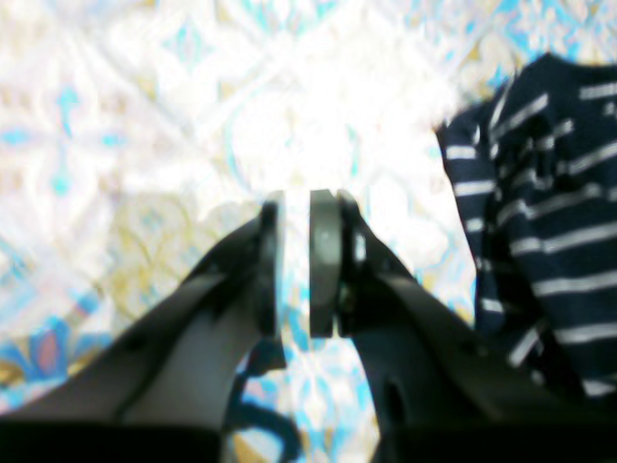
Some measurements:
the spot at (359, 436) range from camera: 0.185 metres
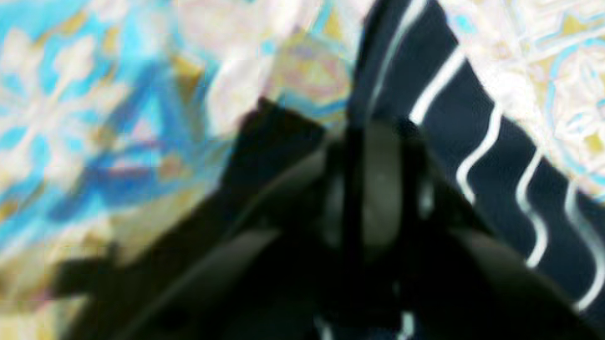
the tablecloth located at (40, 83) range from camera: 0.194 metres
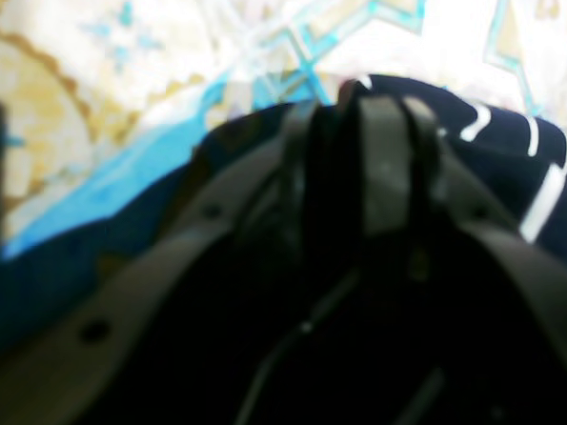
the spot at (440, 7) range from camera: 0.125 metres
